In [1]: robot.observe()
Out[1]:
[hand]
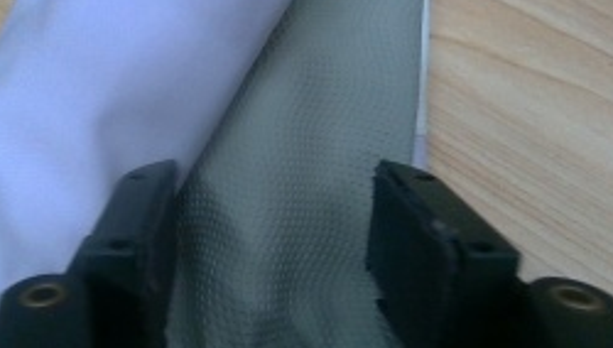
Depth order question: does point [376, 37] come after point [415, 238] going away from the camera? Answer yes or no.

Yes

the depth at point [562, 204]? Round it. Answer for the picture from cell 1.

Roughly 13 centimeters from the viewpoint.

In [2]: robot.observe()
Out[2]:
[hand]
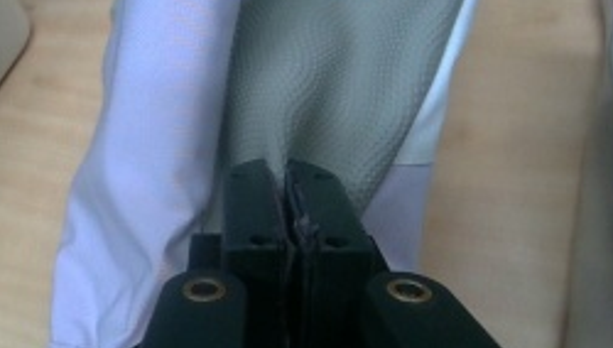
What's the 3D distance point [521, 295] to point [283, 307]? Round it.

Best guess: 12 centimeters.

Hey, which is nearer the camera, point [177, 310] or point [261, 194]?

Should be point [177, 310].

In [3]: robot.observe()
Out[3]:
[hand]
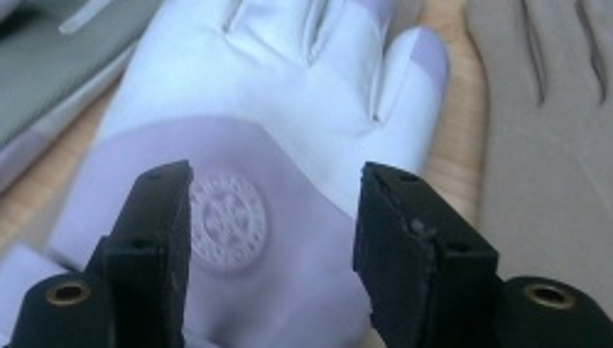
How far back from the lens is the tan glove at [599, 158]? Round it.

Its depth is about 20 centimeters.

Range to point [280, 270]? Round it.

I'd estimate 15 centimeters.

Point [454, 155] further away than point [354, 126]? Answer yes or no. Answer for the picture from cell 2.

Yes

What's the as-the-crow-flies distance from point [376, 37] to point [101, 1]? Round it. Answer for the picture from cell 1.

Around 6 centimeters, point to point.

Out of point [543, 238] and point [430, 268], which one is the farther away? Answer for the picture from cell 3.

I'd go with point [543, 238].

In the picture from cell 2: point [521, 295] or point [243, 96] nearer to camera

Point [243, 96], by the look of it.

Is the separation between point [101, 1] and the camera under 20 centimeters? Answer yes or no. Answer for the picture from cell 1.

Yes

